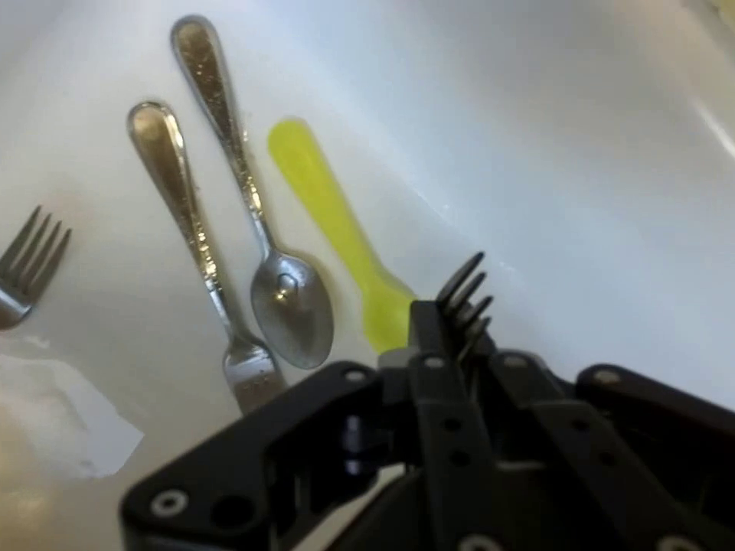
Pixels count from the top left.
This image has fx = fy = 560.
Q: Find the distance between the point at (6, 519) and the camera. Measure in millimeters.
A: 292 millimeters
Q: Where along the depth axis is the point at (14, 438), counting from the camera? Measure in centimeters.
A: 29.0 centimeters
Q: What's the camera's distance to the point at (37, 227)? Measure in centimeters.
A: 28.4 centimeters
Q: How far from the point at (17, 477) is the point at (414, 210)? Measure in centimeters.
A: 25.8 centimeters
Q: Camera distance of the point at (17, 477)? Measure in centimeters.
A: 29.2 centimeters
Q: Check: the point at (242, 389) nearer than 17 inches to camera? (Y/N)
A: Y
